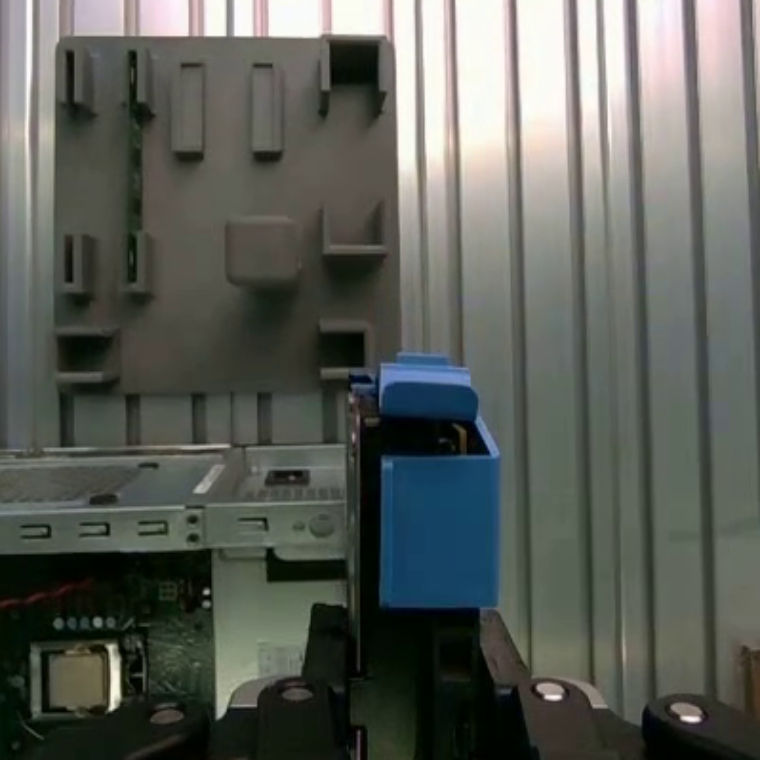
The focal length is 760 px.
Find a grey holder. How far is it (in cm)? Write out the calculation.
Pixel: (225, 166)
Edges: (225, 39), (228, 392)
Size in pixels = sqrt((228 - 225)^2 + (392 - 39)^2) = 353 px
True size ≈ 21.4 cm
Distance = focal length * true size / size in pixels = 760 * 21.4 / 353 = 46.1 cm
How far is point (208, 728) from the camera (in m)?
0.102
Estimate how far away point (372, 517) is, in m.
0.128
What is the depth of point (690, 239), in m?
0.482
